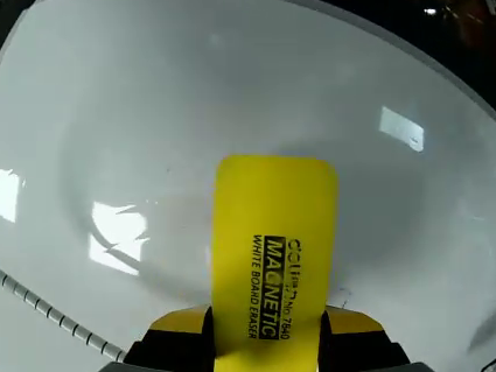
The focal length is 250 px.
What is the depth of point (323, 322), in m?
0.087
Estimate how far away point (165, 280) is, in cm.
15.6
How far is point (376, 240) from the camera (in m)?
0.171
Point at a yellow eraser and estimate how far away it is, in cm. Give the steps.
Pixel: (274, 202)
Opposite edges: (212, 271), (329, 276)
Apparent size = sqrt((329 - 212)**2 + (276 - 271)**2) = 117 px
Physical size ~ 4.4 cm
Distance from the camera = focal length * physical size / apparent size = 250 * 4.4 / 117 = 9.4 cm
